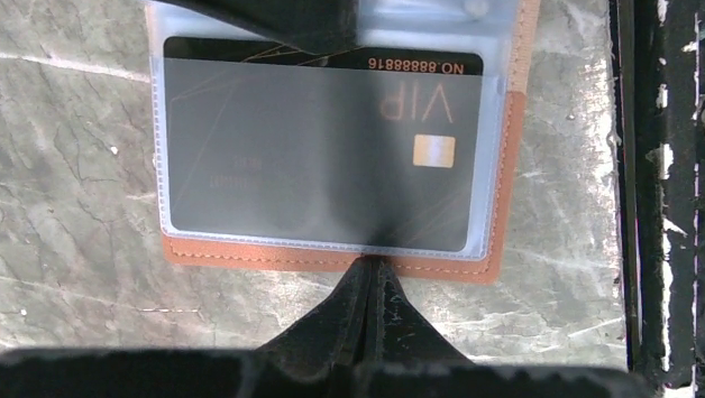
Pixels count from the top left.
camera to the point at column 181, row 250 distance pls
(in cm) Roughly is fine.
16 centimetres
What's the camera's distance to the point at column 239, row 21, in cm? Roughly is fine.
10 centimetres
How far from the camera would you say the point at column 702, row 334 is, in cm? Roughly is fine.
14 centimetres
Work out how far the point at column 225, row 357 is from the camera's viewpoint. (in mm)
35 millimetres
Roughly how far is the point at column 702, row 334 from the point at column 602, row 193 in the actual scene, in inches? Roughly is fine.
2 inches
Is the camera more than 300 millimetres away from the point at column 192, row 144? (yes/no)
No
